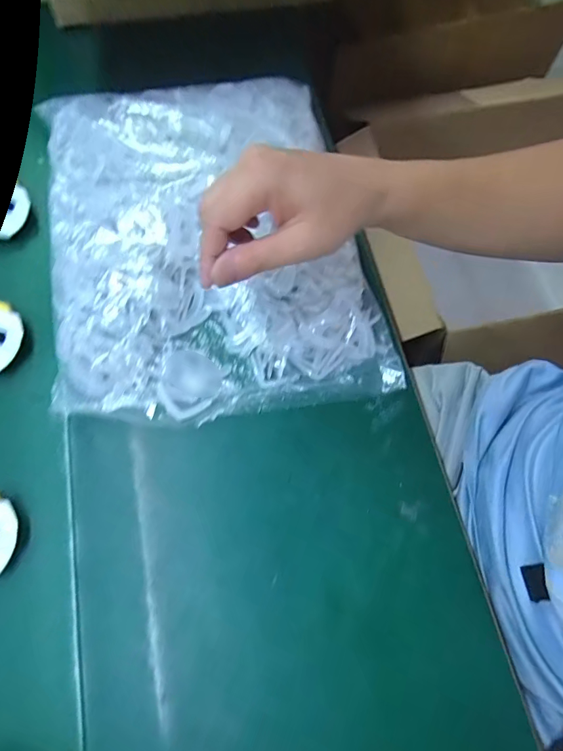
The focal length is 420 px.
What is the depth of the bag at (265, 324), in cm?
39.7
